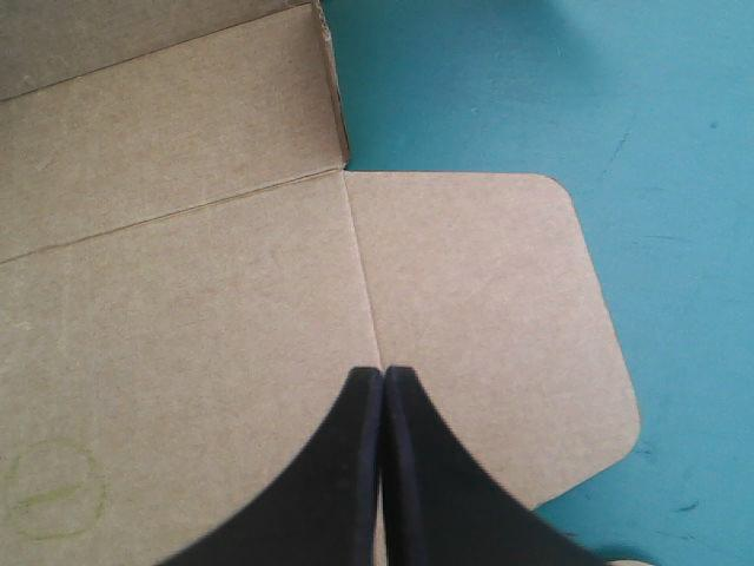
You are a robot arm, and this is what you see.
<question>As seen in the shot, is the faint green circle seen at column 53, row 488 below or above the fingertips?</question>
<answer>In the shot, the faint green circle seen at column 53, row 488 is below the fingertips.</answer>
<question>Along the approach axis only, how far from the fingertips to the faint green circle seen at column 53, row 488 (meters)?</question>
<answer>0.105 meters from the fingertips.</answer>
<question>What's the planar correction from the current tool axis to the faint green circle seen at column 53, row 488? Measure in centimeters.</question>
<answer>It's 14.6 centimeters left and 11.7 centimeters down in the gripper's frame.</answer>
